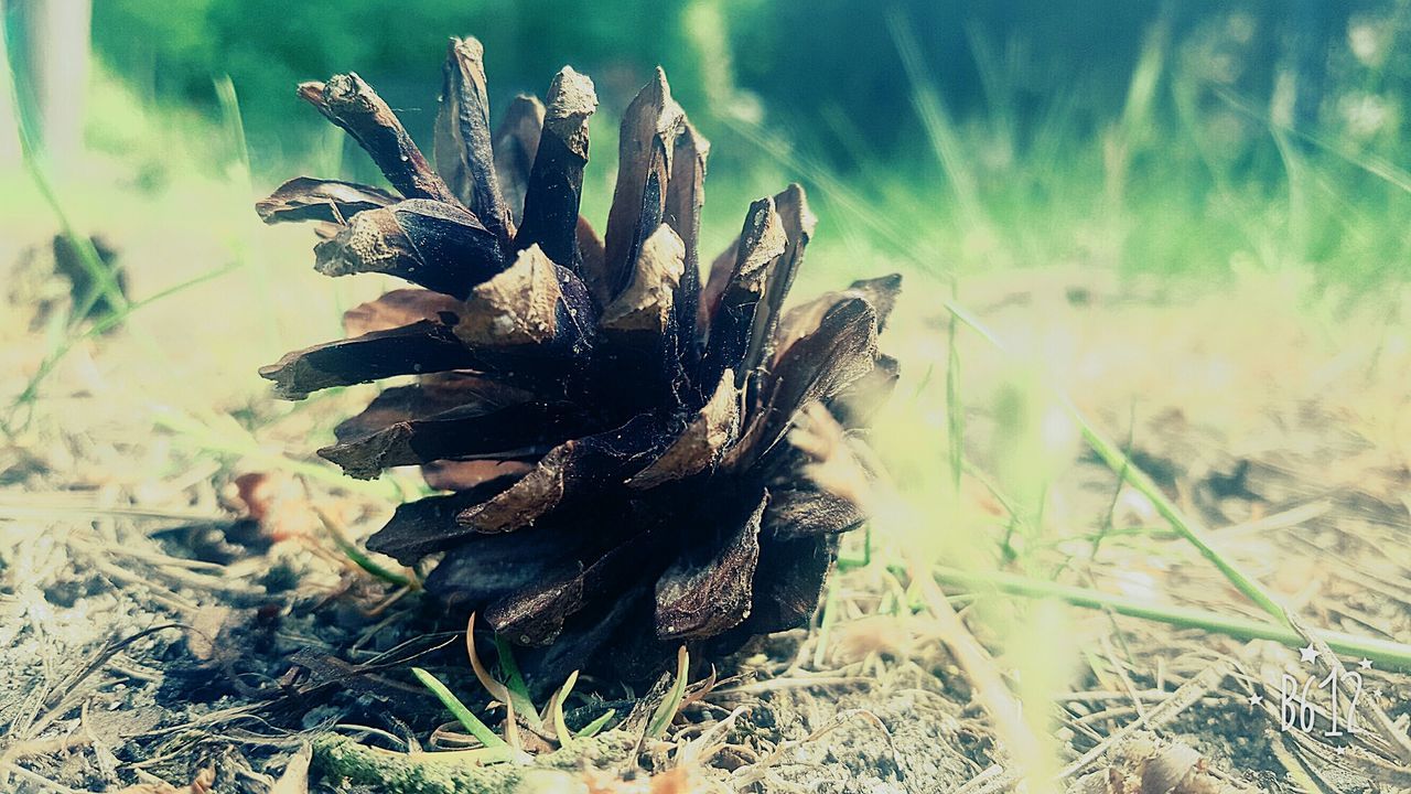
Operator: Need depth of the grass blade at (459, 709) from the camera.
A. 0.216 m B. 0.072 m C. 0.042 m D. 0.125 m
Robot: B. 0.072 m
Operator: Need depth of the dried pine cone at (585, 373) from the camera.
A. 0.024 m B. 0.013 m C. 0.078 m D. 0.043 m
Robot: C. 0.078 m
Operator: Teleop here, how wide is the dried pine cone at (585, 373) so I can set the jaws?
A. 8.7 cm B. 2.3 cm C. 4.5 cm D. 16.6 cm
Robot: C. 4.5 cm
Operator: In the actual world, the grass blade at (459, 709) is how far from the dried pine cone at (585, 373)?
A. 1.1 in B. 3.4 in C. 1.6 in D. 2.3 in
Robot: A. 1.1 in
